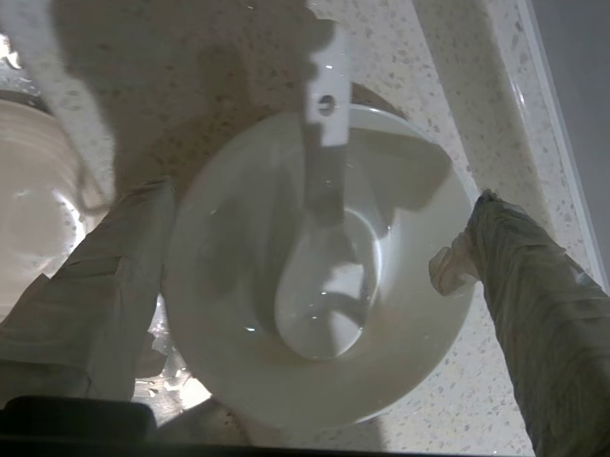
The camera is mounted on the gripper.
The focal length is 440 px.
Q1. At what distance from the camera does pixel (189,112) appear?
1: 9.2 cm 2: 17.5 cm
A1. 2

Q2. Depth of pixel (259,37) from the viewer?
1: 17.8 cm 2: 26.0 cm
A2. 1

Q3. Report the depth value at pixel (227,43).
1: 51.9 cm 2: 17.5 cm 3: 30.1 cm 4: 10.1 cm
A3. 2

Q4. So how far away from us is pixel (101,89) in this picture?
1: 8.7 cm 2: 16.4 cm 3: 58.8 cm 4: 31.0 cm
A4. 2

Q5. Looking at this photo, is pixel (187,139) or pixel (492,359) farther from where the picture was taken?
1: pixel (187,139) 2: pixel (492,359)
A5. 2

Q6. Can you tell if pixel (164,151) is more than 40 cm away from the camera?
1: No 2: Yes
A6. 1

